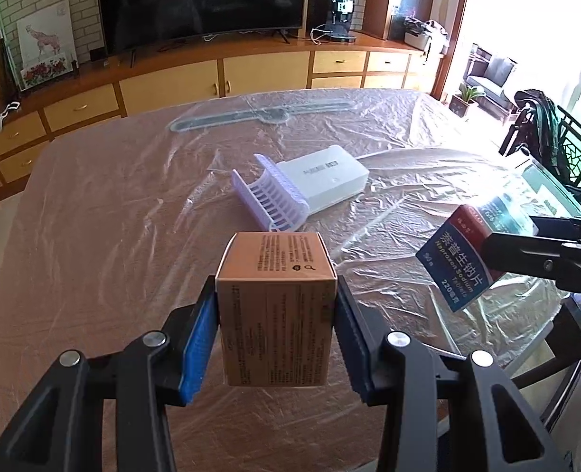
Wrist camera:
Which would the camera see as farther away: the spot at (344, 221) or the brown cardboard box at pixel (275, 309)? The spot at (344, 221) is the farther one.
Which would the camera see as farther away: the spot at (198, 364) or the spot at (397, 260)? The spot at (397, 260) is the farther one.
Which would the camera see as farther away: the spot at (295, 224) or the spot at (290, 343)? The spot at (295, 224) is the farther one.
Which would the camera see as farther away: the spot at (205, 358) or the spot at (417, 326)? The spot at (417, 326) is the farther one.
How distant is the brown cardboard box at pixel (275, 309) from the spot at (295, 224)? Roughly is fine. Approximately 130mm.
